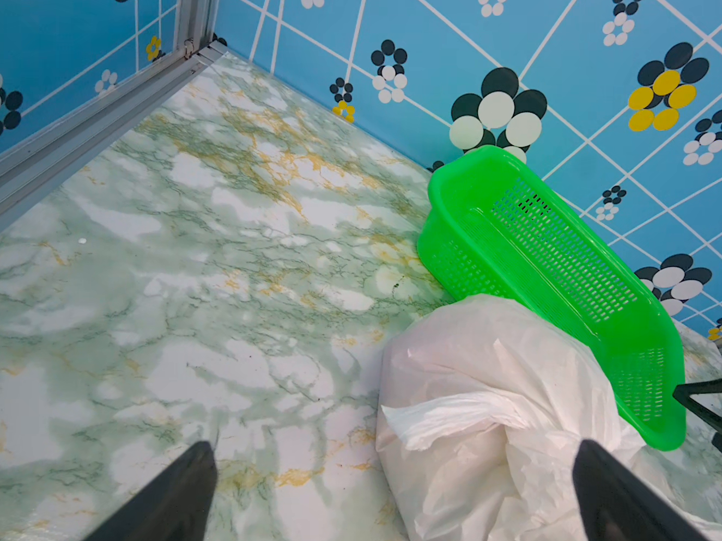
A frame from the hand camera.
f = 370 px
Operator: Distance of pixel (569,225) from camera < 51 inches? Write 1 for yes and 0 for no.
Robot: 1
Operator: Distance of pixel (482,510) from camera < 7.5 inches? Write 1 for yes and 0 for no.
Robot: 0
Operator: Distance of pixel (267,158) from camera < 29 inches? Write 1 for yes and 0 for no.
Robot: 1
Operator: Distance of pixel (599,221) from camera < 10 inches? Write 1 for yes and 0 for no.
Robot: 0
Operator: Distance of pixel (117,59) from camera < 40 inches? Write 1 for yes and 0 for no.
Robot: 1
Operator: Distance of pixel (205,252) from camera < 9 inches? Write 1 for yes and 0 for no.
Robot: 0
